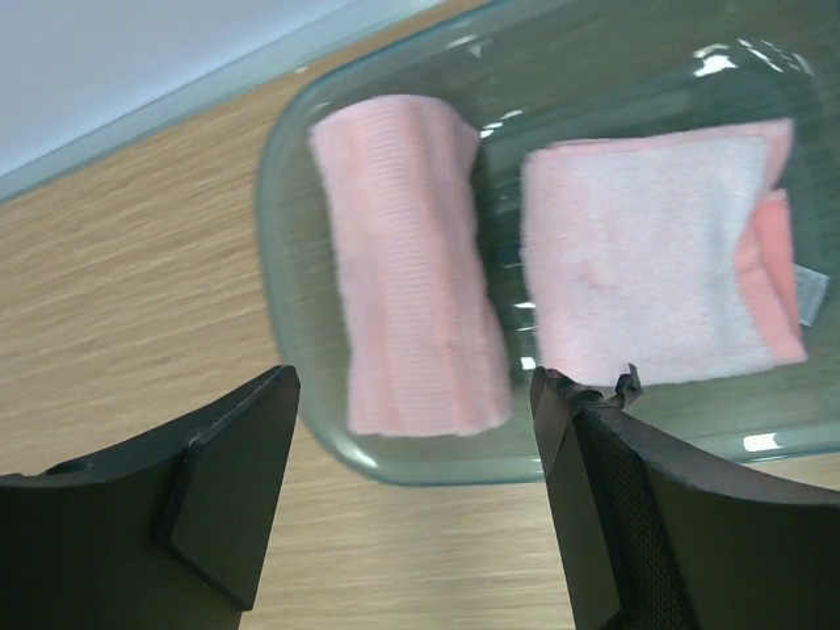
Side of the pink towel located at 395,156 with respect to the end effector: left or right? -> Left.
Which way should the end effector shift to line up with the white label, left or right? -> Right.
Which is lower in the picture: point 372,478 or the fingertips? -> Point 372,478.
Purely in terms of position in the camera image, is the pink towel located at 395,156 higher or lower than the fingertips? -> Higher.
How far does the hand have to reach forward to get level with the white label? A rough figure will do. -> Around 118 mm.
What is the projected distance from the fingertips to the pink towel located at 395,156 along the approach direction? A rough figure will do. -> Around 167 mm.
